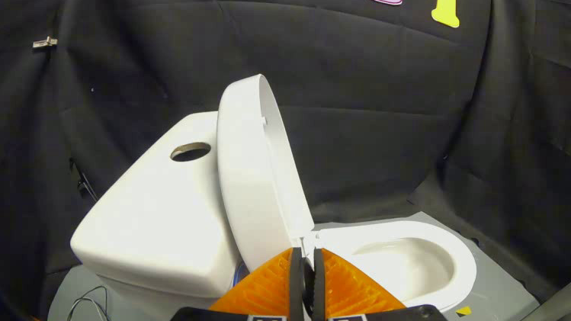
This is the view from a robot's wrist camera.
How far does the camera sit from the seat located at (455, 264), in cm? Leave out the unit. 42.0
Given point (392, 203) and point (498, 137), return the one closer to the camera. point (498, 137)
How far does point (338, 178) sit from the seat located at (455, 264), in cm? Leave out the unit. 65.1
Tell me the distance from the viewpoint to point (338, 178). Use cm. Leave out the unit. 102.3
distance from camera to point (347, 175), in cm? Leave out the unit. 102.5
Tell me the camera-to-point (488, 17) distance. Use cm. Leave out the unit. 69.6
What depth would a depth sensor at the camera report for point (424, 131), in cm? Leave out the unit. 97.7
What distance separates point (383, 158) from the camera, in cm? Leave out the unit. 101.3
